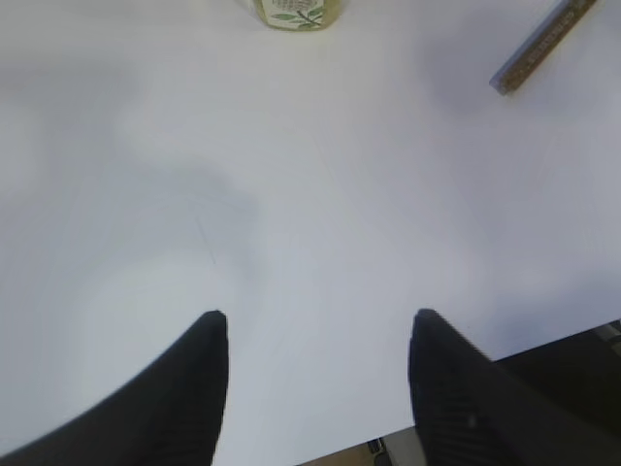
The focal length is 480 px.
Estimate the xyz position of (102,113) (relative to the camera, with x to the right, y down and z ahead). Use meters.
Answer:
(-0.149, -0.074, 0.344)

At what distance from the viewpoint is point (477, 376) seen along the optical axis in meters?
0.086

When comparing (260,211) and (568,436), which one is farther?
(260,211)

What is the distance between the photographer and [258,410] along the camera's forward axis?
0.341 meters

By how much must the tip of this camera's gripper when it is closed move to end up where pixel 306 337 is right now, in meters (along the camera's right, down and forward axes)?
(-0.005, 0.054, 0.221)

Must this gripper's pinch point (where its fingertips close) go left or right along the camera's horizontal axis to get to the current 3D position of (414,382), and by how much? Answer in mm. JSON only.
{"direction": "right", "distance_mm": 23}

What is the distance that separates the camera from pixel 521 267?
34.1 cm

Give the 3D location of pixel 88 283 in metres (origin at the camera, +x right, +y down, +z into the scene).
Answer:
(-0.158, 0.048, 0.342)

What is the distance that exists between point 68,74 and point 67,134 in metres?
0.043

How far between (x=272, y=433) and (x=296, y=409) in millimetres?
24

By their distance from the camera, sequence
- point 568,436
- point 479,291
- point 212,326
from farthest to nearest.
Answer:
point 479,291, point 212,326, point 568,436

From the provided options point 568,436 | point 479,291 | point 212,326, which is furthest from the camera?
point 479,291

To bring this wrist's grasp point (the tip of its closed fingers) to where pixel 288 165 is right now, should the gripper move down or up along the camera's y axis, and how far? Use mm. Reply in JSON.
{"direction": "up", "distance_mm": 69}

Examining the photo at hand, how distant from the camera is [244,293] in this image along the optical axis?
1.121 feet

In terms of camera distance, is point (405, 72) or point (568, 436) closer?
point (568, 436)

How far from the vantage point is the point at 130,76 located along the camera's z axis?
0.344m

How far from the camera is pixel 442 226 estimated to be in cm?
34.2

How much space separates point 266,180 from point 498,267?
177 millimetres

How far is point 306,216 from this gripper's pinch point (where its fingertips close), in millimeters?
224

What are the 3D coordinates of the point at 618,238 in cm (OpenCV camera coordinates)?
(21.8, 1.5, 34.1)

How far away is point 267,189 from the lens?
1.124 ft

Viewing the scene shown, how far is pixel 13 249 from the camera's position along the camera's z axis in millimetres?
343

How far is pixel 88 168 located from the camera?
1.127 feet

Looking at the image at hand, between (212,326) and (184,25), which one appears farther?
(184,25)

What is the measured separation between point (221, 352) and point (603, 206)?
0.327 m

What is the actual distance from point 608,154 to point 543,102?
0.059m

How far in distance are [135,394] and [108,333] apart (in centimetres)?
29.1
